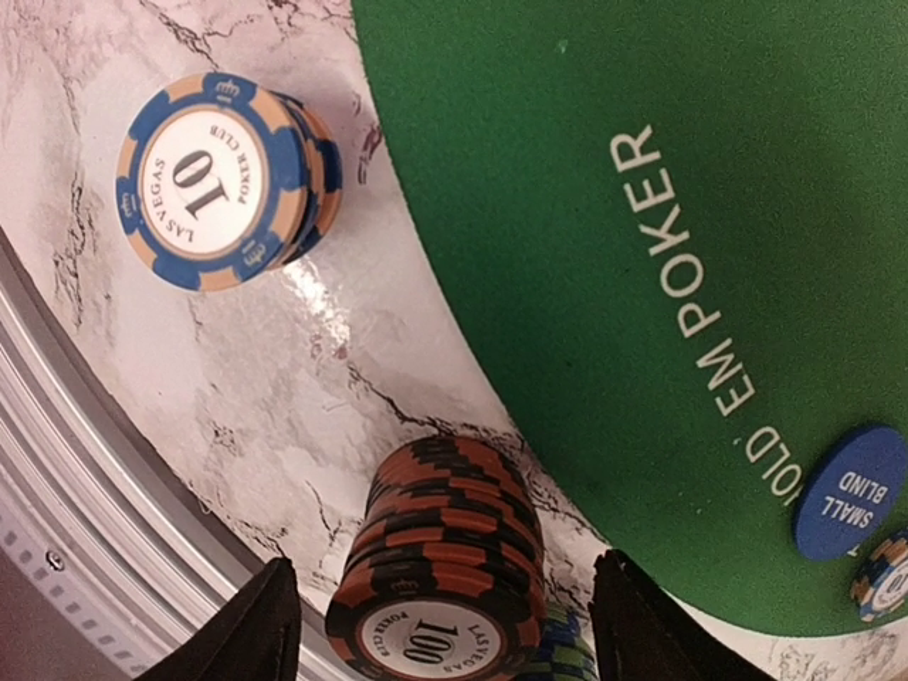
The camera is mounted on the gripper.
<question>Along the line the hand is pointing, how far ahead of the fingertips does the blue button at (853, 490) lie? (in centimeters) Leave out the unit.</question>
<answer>1.3</answer>
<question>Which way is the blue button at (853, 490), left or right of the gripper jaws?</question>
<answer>right</answer>
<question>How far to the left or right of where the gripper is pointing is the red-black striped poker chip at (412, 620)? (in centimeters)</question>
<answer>left: 0.7</answer>
